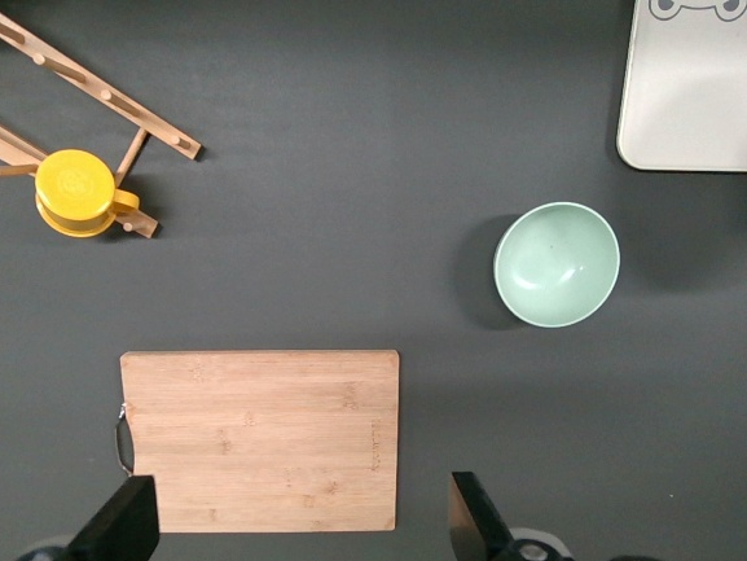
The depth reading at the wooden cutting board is 61.6 cm.
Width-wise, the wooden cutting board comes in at 32.6 cm.
